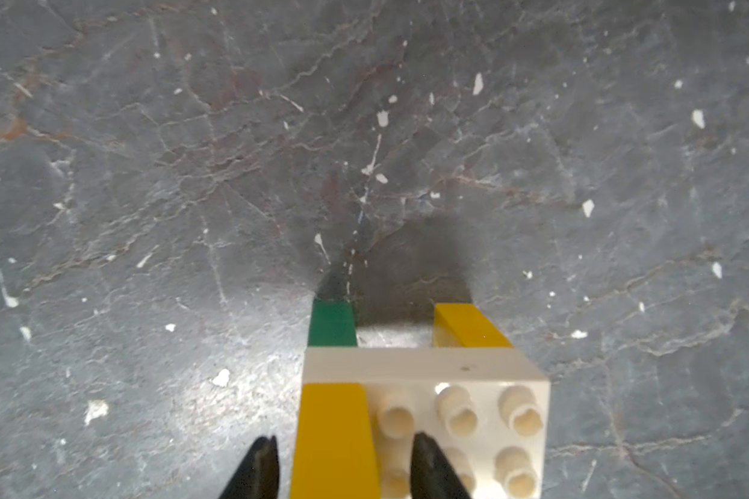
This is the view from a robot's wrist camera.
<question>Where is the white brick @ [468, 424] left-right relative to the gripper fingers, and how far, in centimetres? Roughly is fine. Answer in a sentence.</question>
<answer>The left/right gap between the gripper fingers and the white brick @ [468, 424] measures 3 cm to the right.</answer>
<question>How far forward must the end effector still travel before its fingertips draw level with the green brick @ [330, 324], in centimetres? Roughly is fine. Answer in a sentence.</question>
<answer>The green brick @ [330, 324] lies ahead of the gripper tips, along the gripper axis, by 5 cm.</answer>
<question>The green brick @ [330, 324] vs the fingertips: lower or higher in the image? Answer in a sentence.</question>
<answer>The green brick @ [330, 324] is higher in the image.</answer>
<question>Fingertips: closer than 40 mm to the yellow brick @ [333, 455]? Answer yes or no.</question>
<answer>Yes</answer>
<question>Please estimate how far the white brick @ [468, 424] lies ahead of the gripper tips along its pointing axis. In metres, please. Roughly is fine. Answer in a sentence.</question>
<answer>Looking down the gripper's axis, the fingertips are behind the white brick @ [468, 424] by 0.01 m.</answer>
